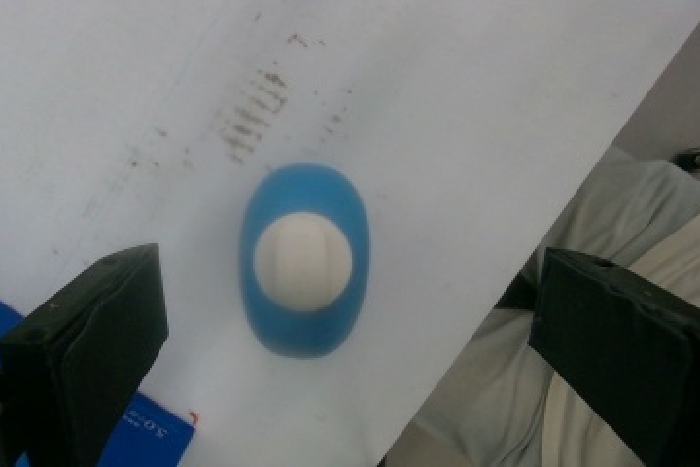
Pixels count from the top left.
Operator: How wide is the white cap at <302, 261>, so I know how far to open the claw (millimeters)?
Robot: 31 millimeters
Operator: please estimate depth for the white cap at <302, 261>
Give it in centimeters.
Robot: 13.1 centimeters
